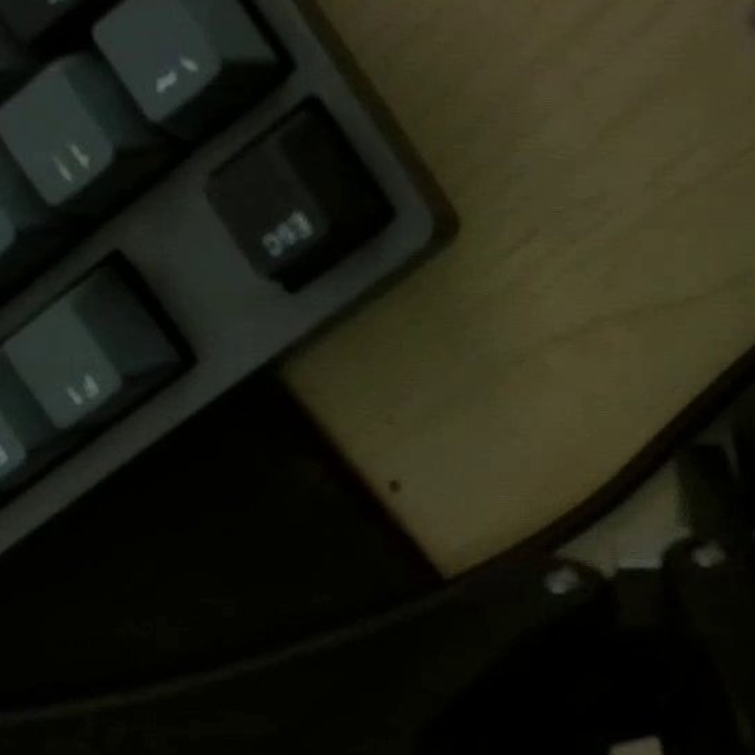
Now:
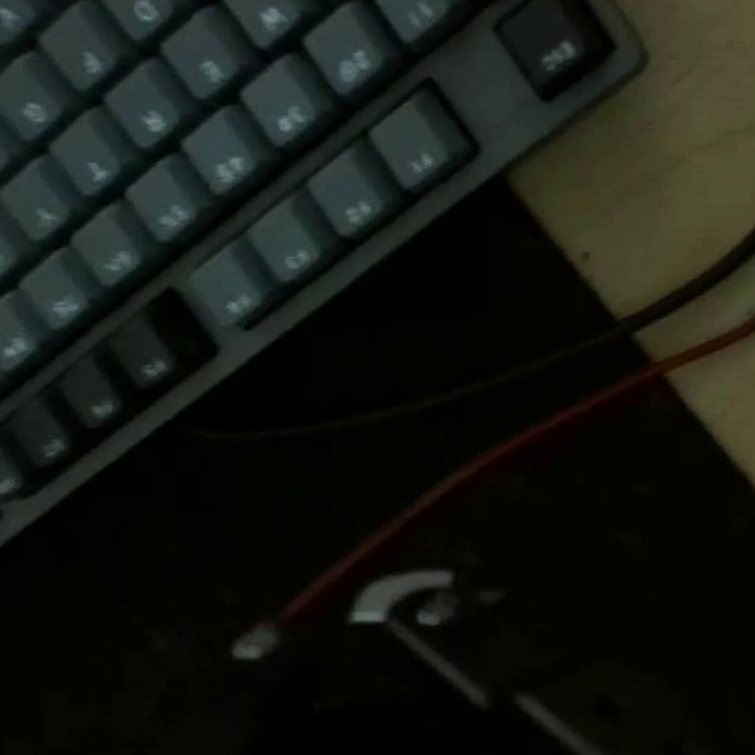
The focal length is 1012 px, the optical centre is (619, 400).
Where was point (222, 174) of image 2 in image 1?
out of view
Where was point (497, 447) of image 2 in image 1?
[281, 744]
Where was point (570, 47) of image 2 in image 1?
[305, 221]
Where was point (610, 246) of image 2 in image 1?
[432, 473]
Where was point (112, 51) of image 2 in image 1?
out of view
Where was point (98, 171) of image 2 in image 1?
out of view
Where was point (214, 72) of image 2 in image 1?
out of view
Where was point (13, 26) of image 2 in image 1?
out of view
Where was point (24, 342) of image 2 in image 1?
out of view
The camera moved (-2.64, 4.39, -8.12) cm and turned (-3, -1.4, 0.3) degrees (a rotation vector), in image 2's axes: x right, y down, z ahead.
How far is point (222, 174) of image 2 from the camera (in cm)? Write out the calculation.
Match in image 1: out of view, so can't triangulate
Depth: about 23.1 cm
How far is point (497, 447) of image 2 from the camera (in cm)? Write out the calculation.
Match in image 1: (281, 744)
Lens distortion: small
With the camera's turn undone = (281, 744) rotated by (3, 1.4, -0.3) degrees = (315, 685)
Parallax in y = 685 - 447 = 238 px
Pixels from centre = 685 - 400 = 285 px
Depth = (focal length * move down - pixels from centre * move ahead) / parallax = (1012 * 4.39 - 285 * (-8.12)) / 238 = (4442.68 - (-2314.2)) / 238 = 6756.88 / 238 = 28.4 cm
